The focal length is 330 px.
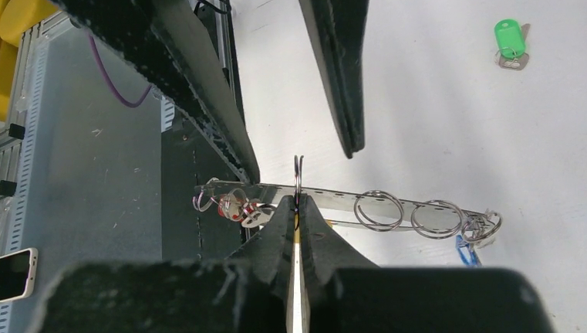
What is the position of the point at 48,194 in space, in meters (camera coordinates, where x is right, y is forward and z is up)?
(-0.451, 0.616, -0.051)

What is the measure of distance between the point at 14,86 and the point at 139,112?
47.2cm

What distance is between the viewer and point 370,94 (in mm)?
392

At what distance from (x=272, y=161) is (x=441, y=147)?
0.20m

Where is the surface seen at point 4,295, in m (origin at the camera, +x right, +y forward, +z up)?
(-0.490, 0.572, -0.218)

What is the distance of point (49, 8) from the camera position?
1993 mm

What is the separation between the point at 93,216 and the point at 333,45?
0.57 meters

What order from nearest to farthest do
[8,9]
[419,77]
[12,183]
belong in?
1. [419,77]
2. [12,183]
3. [8,9]

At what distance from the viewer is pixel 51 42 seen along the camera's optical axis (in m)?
0.77

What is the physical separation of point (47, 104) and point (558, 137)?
33.99 inches

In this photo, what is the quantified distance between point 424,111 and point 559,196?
0.15 metres

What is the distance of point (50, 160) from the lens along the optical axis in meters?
0.64

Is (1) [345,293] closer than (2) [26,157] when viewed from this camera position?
Yes

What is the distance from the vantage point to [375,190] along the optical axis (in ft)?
1.17

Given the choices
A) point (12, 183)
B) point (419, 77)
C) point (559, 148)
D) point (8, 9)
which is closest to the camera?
point (559, 148)

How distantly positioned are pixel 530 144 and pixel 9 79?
8.481ft

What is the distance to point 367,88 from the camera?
0.40m

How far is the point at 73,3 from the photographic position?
0.250 ft

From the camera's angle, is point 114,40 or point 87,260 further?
point 87,260

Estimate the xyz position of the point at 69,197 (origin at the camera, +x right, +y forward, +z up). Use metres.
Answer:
(-0.393, 0.587, -0.054)

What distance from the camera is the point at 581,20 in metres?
0.32

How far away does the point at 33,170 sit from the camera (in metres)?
0.66

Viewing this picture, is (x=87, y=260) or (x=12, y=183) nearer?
(x=87, y=260)
